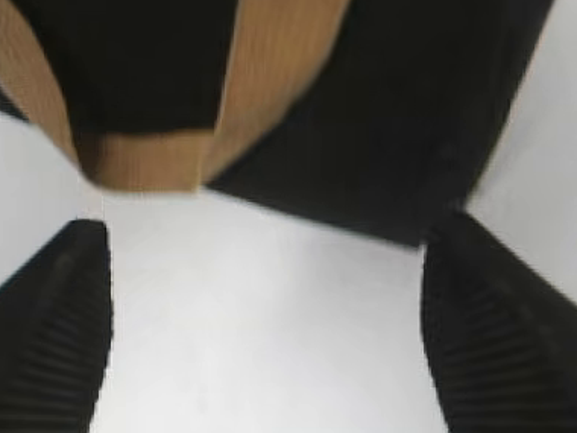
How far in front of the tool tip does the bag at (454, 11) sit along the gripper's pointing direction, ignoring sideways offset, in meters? Approximately 0.150 meters.
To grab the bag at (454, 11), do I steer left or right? Right.
